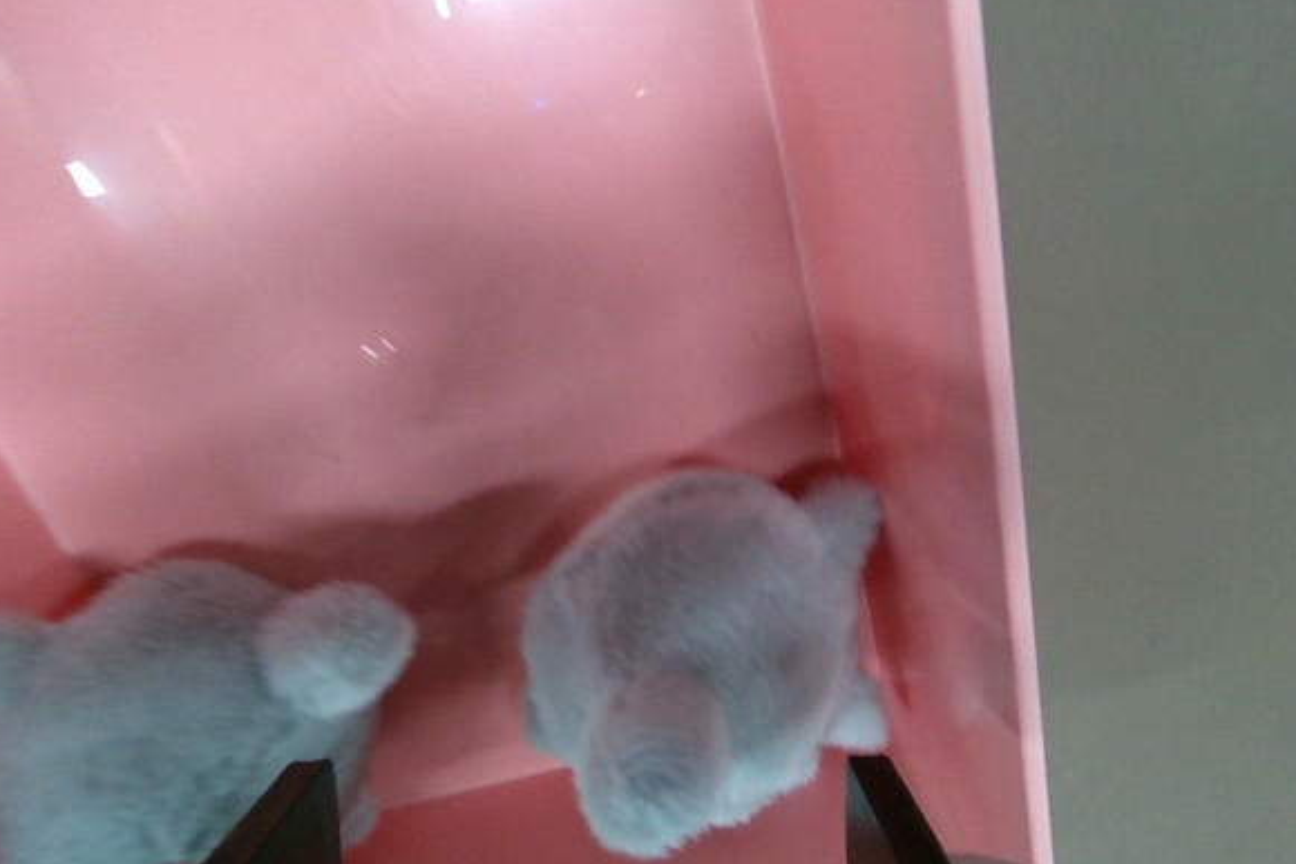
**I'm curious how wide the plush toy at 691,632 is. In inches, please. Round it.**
I'd say 3 in.

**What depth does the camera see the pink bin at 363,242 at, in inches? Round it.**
The pink bin at 363,242 sits about 8 in away.

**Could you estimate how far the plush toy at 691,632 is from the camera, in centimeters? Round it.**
The camera is 20 cm from the plush toy at 691,632.

